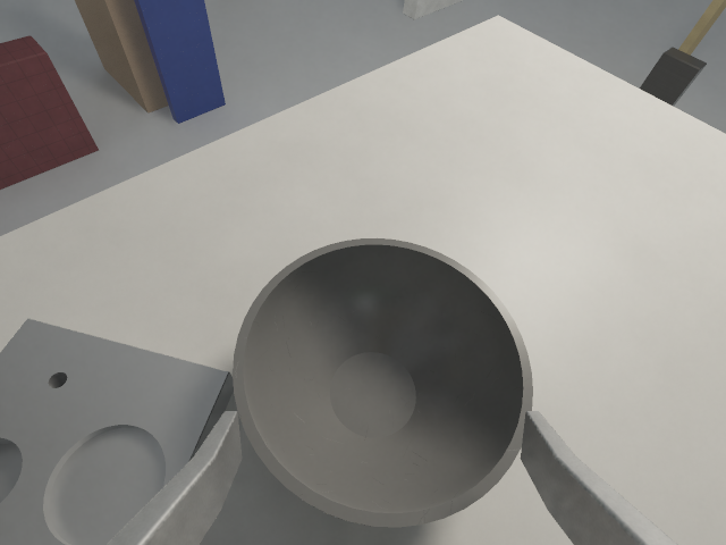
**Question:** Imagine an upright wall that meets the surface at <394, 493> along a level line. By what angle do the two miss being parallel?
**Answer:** 36°

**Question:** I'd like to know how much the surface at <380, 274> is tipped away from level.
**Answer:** 64°

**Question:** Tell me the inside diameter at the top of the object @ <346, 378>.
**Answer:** 13 cm

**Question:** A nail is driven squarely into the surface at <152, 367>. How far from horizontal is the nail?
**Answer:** 90°

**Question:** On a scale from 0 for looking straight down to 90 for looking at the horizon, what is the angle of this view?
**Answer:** 35°

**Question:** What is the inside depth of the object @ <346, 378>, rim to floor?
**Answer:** 5 cm

